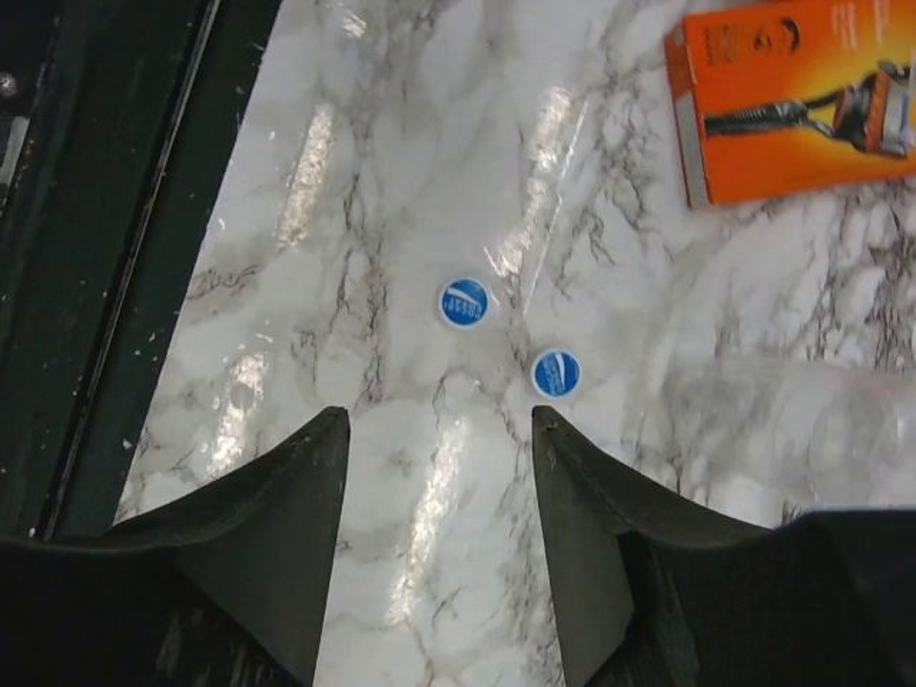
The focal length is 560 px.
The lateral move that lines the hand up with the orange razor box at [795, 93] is 0.186 m right.
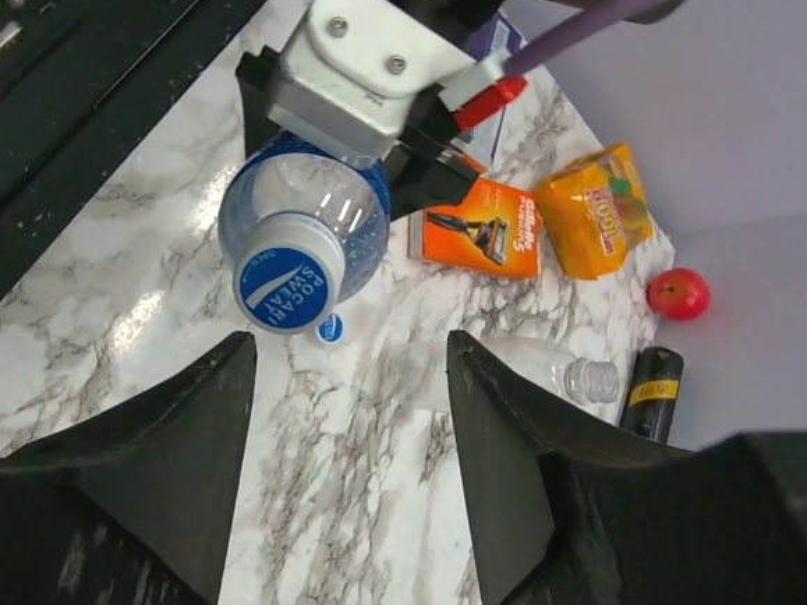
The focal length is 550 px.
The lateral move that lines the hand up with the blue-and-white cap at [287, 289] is 0.017 m left.
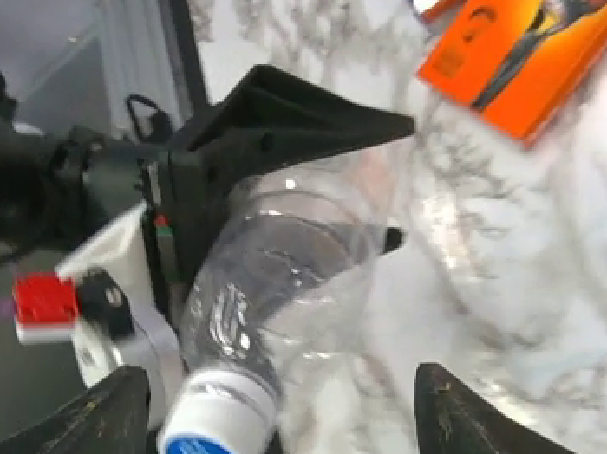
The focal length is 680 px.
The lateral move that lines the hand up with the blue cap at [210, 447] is 0.023 m left.
